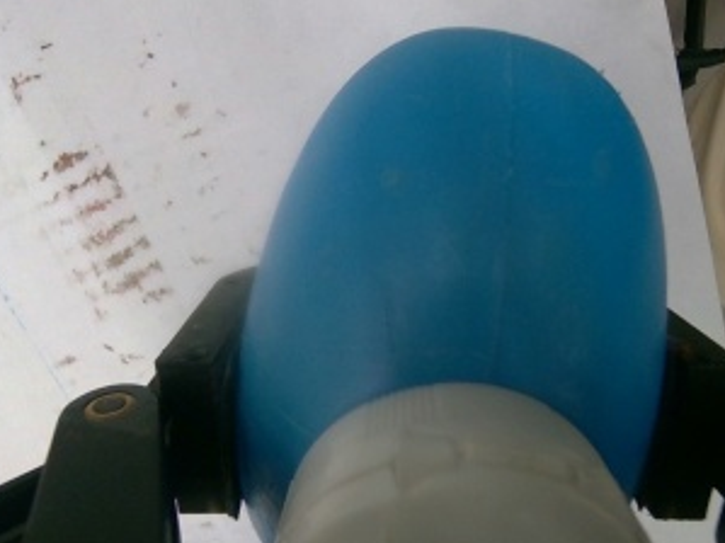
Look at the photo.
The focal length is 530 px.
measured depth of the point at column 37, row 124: 211 millimetres
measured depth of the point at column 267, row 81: 208 millimetres
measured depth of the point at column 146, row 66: 205 millimetres
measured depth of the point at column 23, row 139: 213 millimetres
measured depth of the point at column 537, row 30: 209 millimetres
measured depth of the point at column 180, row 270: 229 millimetres
